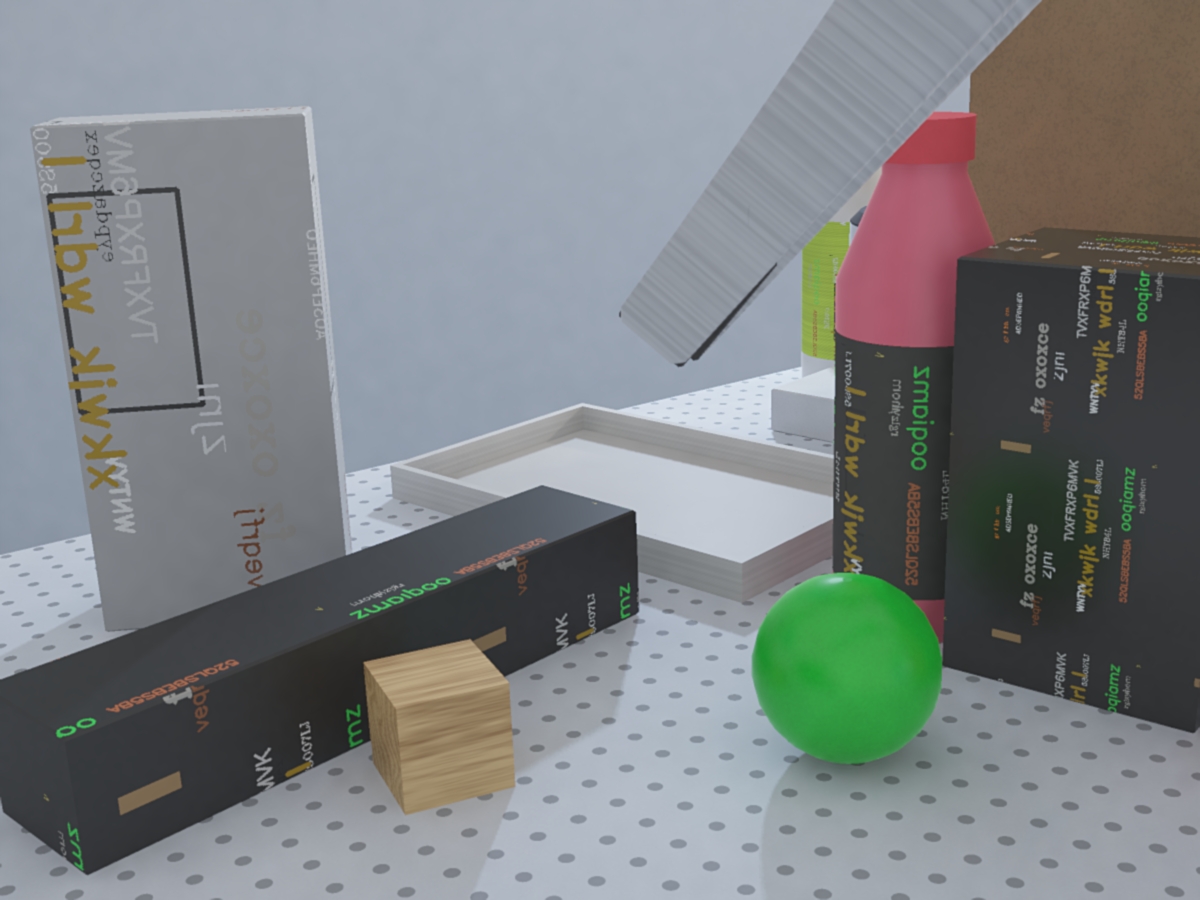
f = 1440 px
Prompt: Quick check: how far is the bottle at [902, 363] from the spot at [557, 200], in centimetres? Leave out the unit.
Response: 243.3

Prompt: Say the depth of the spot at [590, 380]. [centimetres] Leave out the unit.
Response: 293.0

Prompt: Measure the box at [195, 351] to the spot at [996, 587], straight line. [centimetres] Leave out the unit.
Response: 26.4

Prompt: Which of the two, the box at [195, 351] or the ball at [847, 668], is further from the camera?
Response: box

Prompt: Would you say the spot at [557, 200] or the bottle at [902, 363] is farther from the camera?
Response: spot at [557, 200]

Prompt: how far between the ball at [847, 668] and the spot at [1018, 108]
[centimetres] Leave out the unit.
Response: 24.2

